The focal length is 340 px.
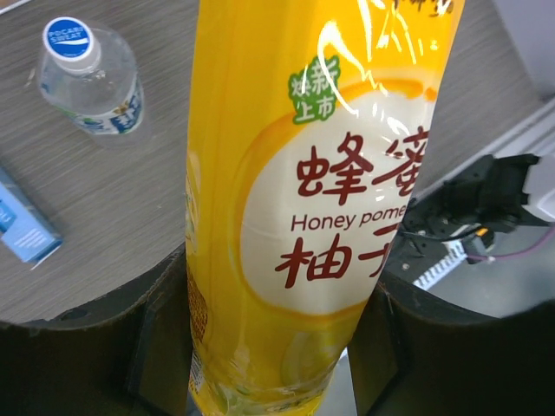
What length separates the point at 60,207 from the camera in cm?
38.6

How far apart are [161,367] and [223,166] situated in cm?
6.3

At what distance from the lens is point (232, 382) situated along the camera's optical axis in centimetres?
9.8

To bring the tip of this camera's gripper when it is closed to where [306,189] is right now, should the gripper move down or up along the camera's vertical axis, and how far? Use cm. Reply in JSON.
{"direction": "up", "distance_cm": 2.2}

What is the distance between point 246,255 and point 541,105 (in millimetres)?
714

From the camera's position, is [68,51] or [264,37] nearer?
[264,37]

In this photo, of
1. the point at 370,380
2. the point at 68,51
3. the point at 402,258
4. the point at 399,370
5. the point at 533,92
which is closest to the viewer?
the point at 399,370

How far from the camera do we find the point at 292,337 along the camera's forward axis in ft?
0.278

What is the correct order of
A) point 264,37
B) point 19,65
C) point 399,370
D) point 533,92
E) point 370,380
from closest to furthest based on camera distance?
point 264,37, point 399,370, point 370,380, point 19,65, point 533,92

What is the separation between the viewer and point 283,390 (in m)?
0.098

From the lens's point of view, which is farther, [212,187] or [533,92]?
[533,92]

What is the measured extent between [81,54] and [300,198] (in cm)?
22.5

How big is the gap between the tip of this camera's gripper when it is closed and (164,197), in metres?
0.302

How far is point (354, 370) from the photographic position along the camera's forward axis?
116 mm

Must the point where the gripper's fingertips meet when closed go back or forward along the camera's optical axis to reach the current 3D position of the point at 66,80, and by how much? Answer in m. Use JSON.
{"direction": "forward", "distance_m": 0.087}

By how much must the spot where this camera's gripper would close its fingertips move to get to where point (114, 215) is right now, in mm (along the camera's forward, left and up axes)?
(252, 191, 12)

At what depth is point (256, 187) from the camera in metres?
0.064

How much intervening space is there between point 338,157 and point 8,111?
0.455 metres

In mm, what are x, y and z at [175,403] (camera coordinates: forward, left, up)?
(106, 32, -61)

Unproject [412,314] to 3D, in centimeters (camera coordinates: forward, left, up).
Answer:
(7.3, -2.9, -2.2)

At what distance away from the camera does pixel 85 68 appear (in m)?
0.227

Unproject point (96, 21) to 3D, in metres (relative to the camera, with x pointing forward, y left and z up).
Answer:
(0.402, 0.217, 0.226)

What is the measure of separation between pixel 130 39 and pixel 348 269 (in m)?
0.447

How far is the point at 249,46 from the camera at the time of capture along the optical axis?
0.055 metres

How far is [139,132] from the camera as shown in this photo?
35.8 cm

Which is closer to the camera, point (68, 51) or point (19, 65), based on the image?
point (68, 51)
